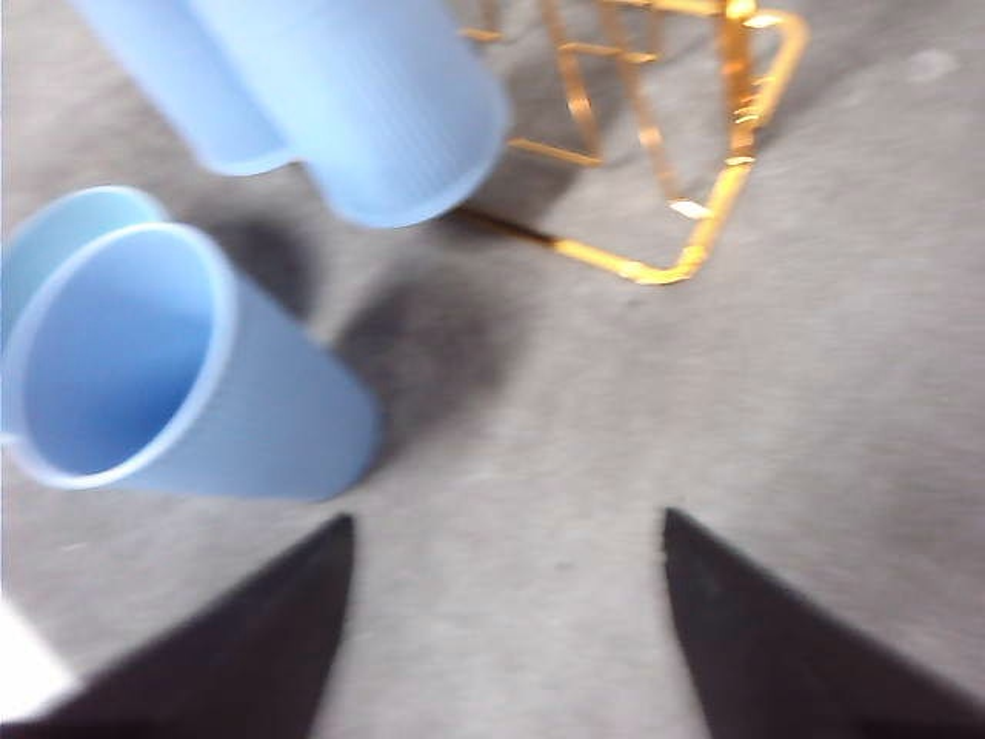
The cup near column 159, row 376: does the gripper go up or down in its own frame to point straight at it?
down
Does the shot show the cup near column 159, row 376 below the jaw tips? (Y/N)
N
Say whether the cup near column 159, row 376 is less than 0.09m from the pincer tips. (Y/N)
N
